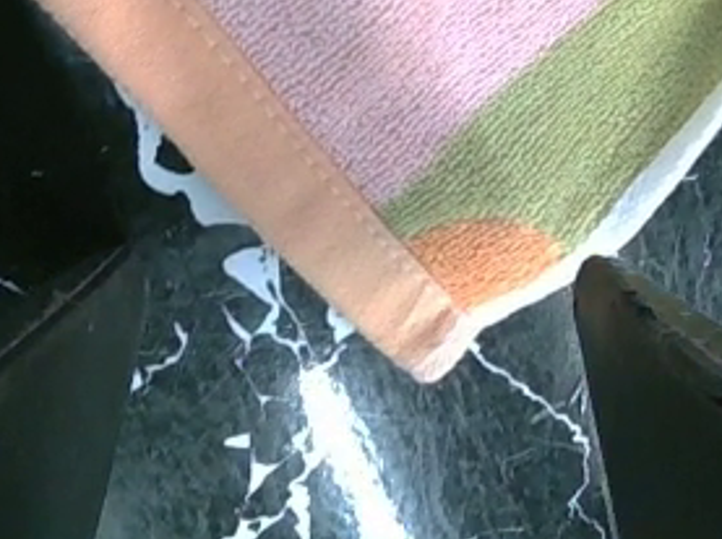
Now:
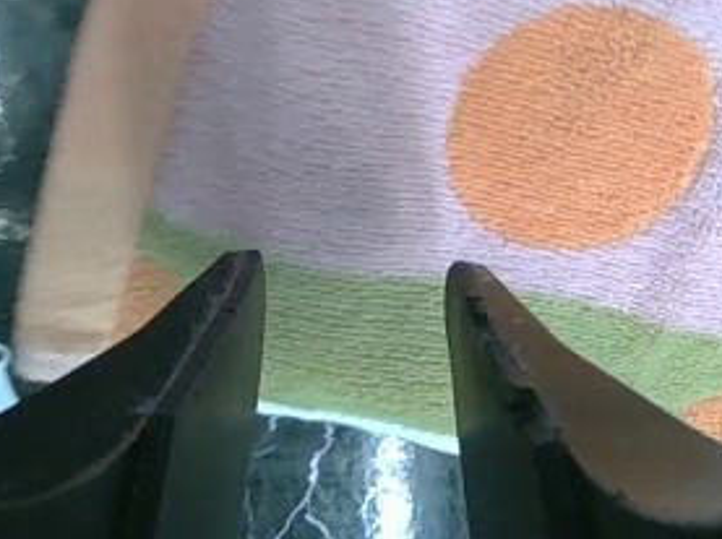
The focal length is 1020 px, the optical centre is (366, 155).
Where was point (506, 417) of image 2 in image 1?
on the gripper
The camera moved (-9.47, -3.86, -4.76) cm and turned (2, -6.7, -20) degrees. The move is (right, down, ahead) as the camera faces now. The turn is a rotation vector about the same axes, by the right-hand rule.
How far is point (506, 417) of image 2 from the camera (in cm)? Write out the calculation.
Same point in image 1: it moves with the camera, so can't triangulate
Estimated depth ≈ 10.1 cm
